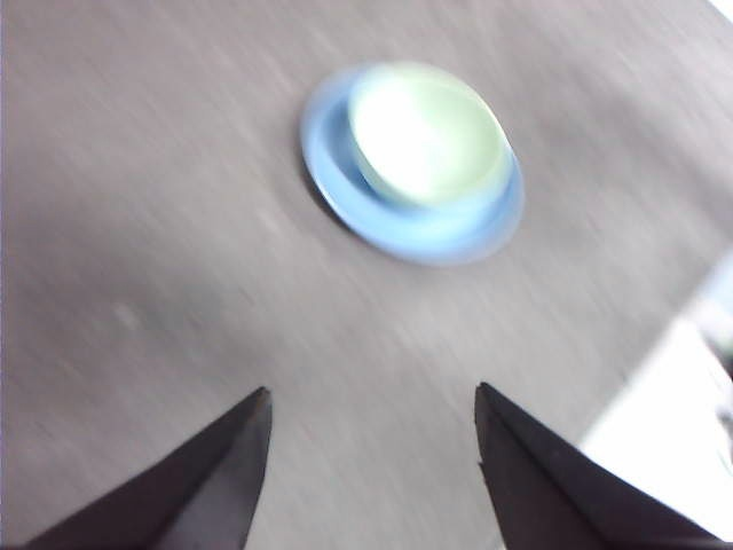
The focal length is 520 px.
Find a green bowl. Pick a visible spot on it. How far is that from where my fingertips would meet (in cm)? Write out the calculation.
Where the fingertips would meet: pixel (379, 400), depth: about 12.3 cm
Green bowl: pixel (431, 148), depth: about 49.8 cm
Forward = object depth - fingertip depth = 49.8 - 12.3 = 37.5 cm
Right of the fingertips: about 5.3 cm
Down from the fingertips: about -15.2 cm
Distance = sqrt(forward^2 + right^2 + down^2) = sqrt(37.5^2 + 5.3^2 + (-15.2)^2) = 40.8 cm
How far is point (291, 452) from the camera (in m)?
0.351
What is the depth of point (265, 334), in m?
0.378
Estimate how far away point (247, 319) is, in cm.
37.8
